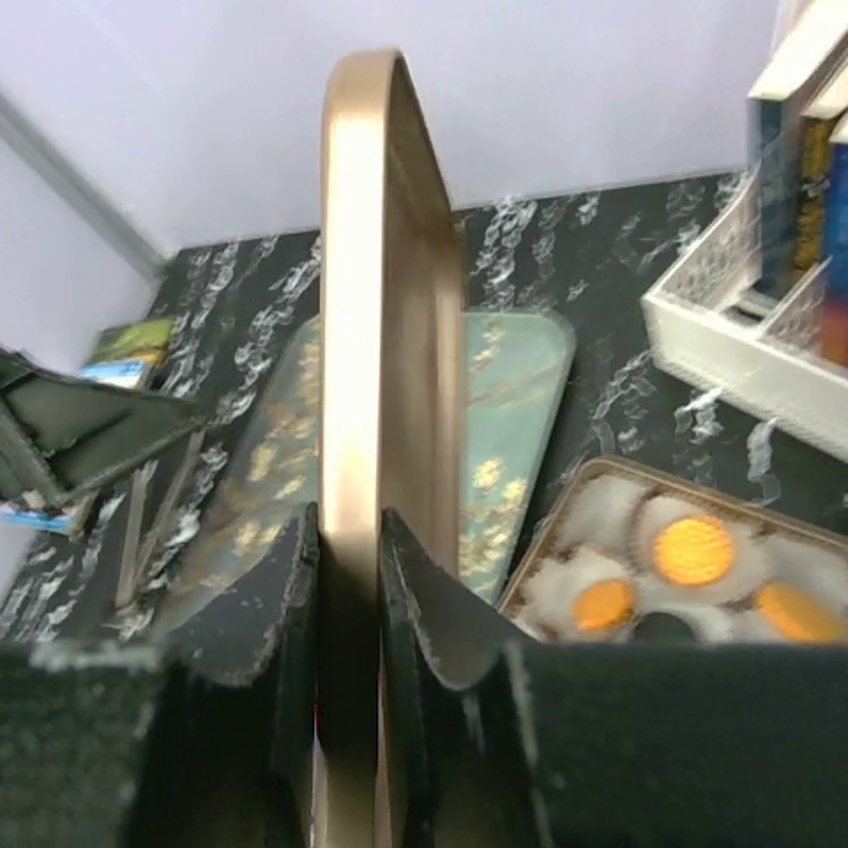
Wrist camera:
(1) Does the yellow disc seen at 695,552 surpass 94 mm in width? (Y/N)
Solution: N
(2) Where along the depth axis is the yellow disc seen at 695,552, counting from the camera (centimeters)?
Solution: 47
